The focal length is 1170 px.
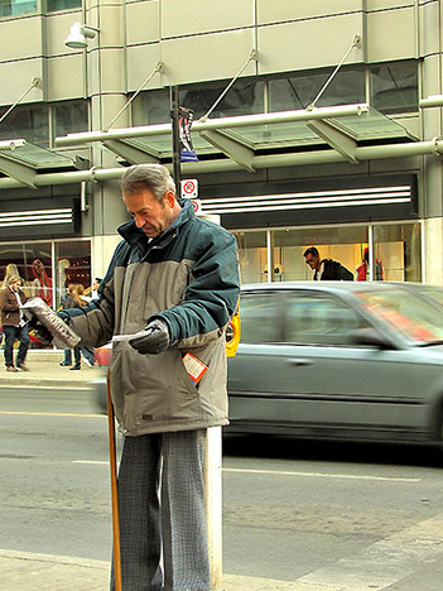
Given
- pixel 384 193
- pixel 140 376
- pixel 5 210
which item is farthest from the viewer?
pixel 5 210

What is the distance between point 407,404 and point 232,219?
14930mm

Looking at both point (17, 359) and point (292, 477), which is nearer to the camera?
point (292, 477)

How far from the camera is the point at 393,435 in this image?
1045 centimetres

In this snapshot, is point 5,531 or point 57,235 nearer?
point 5,531

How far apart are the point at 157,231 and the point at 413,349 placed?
5.78m

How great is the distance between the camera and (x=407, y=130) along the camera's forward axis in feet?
74.0

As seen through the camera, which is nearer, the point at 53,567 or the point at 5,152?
the point at 53,567

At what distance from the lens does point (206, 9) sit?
81.4 feet

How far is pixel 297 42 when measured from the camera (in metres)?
23.9

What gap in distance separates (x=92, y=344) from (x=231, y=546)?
2.58 metres

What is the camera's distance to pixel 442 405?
10222mm

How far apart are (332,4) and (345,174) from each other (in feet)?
11.2

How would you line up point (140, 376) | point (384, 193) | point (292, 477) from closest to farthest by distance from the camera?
1. point (140, 376)
2. point (292, 477)
3. point (384, 193)

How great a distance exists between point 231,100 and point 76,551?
18.5 metres

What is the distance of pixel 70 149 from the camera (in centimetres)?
2663

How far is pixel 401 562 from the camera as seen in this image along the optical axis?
22.7 ft

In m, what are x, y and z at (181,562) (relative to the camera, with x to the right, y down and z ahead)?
(-0.18, 1.16, 5.08)

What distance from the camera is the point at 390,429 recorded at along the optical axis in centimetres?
1046

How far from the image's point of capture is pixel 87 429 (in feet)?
44.8

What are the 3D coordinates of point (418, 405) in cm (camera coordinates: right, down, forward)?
(174, 98, 1031)

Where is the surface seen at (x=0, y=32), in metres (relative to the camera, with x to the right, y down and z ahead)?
(-5.15, -6.14, 27.36)

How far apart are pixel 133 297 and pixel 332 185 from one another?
18840mm
